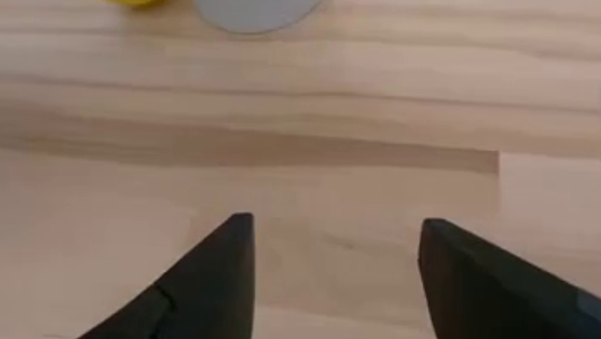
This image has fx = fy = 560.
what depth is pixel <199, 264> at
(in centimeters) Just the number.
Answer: 8.3
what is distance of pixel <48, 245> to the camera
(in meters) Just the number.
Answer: 0.296
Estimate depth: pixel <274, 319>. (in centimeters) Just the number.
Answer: 26.5
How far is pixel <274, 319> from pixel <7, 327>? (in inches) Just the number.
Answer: 5.5
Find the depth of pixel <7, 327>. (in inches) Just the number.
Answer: 11.0
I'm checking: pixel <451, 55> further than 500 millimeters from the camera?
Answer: no
